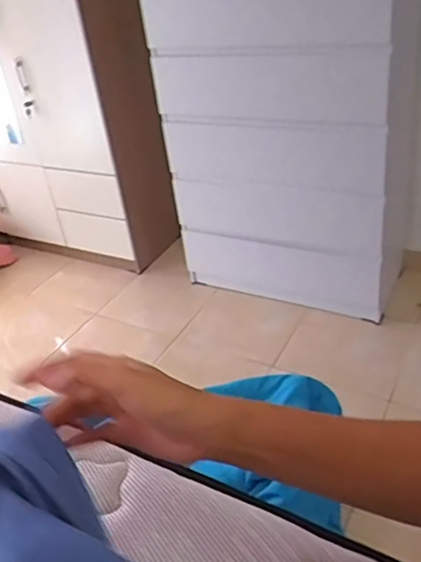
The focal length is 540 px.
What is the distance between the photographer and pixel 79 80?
6.027ft

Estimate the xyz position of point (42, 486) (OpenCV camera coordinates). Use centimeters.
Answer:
(-10.6, 12.9, 34.2)

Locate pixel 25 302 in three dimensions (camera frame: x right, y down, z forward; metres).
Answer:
(-0.761, 0.087, 2.207)

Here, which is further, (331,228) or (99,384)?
(331,228)

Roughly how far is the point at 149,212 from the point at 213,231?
266 mm

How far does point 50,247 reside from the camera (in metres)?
2.325

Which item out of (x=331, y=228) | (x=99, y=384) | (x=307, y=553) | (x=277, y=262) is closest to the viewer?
(x=99, y=384)

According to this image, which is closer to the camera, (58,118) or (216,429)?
(216,429)

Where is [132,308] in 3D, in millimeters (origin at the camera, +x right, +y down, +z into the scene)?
(-299, 105, 2055)

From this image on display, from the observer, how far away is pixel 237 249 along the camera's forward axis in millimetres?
1883

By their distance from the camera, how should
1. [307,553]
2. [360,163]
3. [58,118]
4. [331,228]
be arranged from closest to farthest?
1. [307,553]
2. [360,163]
3. [331,228]
4. [58,118]

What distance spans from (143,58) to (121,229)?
25.16 inches

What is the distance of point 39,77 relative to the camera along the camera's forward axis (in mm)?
1908

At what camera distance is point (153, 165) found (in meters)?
1.873

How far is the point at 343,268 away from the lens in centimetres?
173.4

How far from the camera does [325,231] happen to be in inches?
66.38

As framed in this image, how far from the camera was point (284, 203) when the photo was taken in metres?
1.690

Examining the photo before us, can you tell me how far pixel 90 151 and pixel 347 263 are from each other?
39.88 inches

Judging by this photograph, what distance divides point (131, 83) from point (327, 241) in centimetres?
82.7

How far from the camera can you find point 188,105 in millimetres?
1797

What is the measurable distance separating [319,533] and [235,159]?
1320mm

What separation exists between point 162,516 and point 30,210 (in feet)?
6.082

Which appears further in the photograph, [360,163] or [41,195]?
[41,195]
